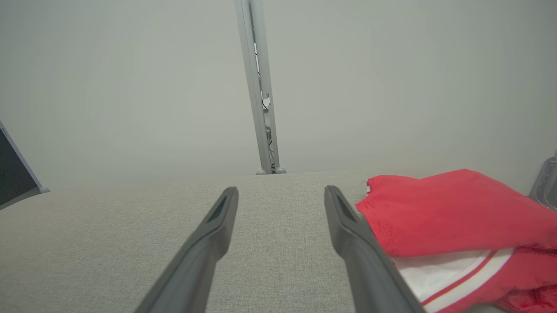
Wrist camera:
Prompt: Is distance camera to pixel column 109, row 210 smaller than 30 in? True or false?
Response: true

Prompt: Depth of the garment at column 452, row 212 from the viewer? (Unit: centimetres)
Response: 21.7 cm

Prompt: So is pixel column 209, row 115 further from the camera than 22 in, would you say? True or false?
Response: true

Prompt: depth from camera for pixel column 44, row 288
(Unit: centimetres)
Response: 25.2 cm

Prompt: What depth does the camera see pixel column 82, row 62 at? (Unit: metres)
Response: 0.671 m

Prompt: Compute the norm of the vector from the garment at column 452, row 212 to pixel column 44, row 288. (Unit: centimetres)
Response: 48.8 cm

